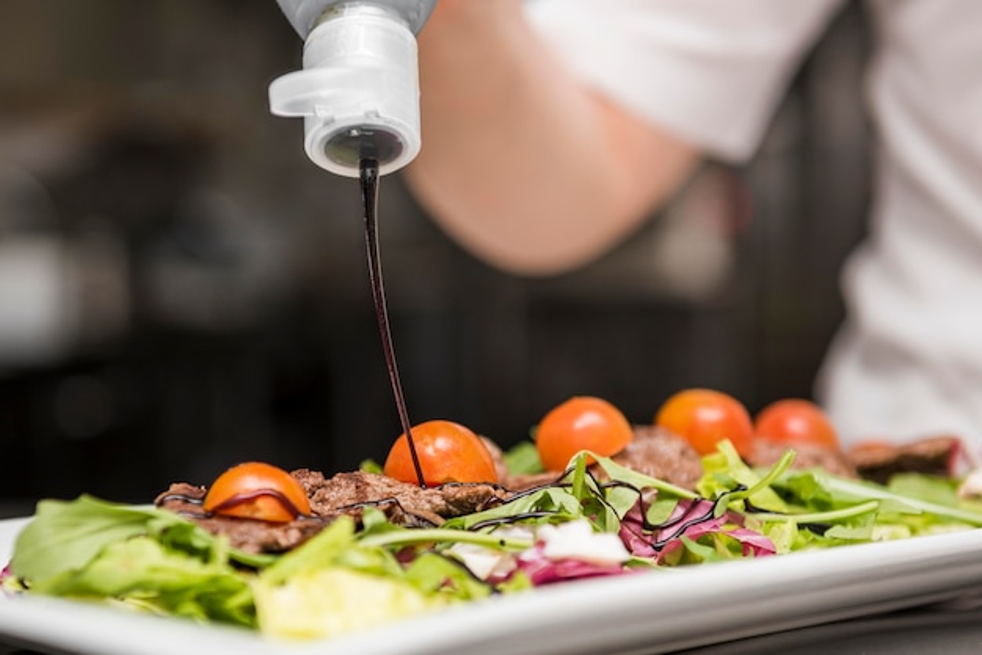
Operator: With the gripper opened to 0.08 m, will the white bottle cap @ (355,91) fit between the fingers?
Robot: yep
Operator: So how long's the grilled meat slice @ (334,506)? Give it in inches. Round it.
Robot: I'd say 4 in.
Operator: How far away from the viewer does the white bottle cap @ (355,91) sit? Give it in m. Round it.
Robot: About 0.45 m from the camera.
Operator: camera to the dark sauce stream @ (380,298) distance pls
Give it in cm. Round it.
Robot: It's 49 cm away.
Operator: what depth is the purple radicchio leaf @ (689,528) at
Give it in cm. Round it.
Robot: Looks like 49 cm.
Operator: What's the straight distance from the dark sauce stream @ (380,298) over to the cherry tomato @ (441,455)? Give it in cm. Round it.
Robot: It comes to 5 cm.
